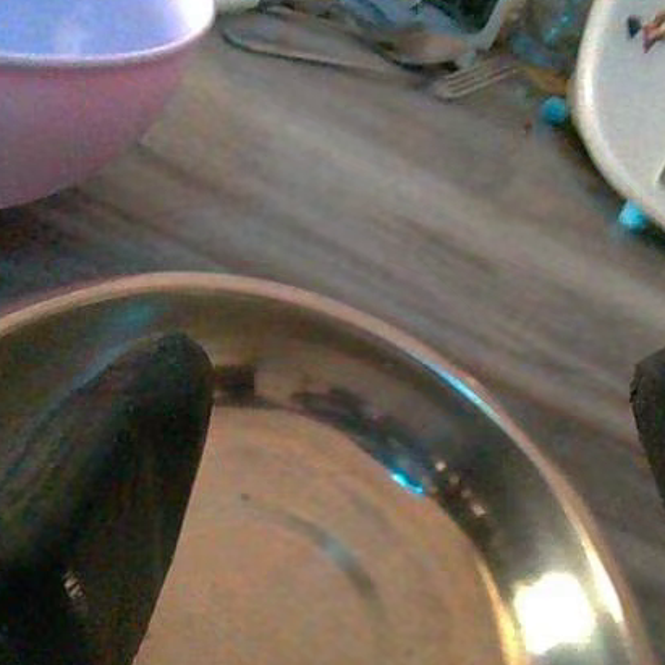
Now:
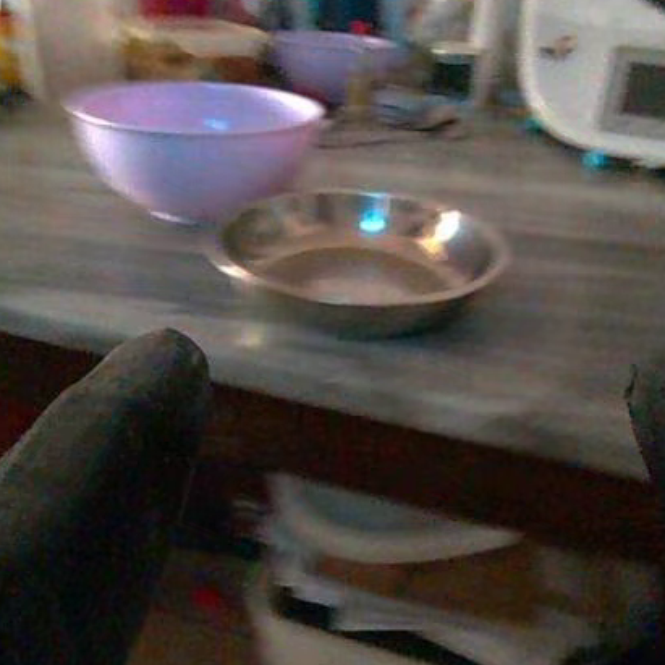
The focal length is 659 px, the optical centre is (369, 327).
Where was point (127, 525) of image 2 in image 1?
on the gripper
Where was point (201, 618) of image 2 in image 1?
out of view
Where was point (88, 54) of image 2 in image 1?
out of view
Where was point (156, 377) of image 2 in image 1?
on the gripper
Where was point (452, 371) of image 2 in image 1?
out of view
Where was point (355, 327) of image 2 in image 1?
out of view
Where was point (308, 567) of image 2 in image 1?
hidden
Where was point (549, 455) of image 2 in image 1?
out of view
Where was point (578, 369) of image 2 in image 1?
out of view
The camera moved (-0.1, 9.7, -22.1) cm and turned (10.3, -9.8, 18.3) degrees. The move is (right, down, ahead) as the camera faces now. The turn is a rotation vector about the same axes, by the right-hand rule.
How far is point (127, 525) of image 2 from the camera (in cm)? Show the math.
In image 1: it moves with the camera, so can't triangulate
Depth ≈ 7.0 cm
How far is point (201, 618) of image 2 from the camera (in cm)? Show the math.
In image 1: out of view, so can't triangulate
Depth ≈ 94.6 cm
